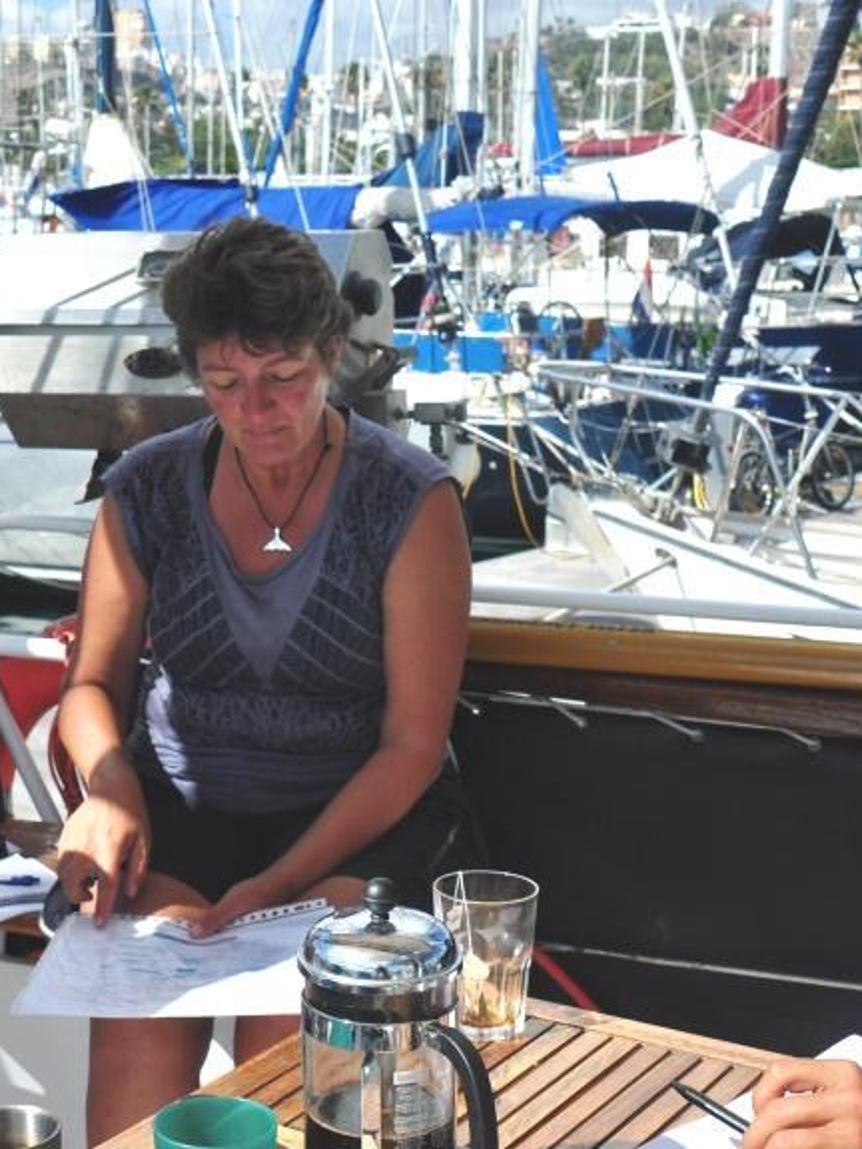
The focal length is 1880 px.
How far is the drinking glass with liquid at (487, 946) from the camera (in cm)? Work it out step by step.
Edges: (494, 869), (475, 1041)
Actual span: about 17.8 cm
Apparent span = sqrt((494 - 475)^2 + (1041 - 869)^2) = 173 px
Distance from the camera = focal length * actual span / apparent span = 1880 * 17.8 / 173 = 193.4 cm
